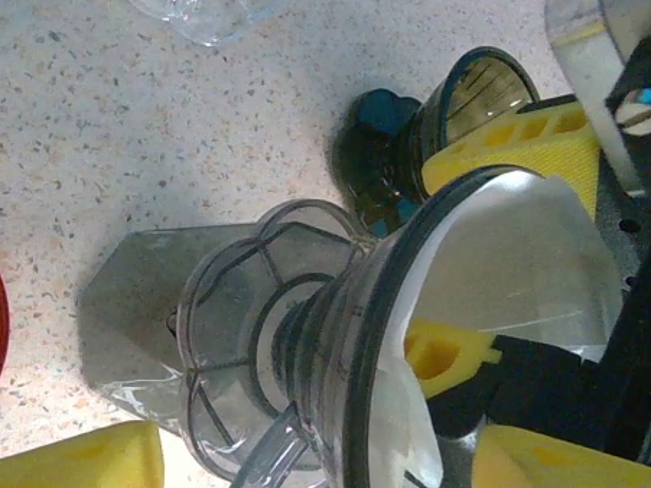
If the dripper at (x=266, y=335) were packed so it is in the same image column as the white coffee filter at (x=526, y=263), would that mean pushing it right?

Yes

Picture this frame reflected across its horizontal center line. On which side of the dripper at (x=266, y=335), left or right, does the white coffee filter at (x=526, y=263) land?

Right

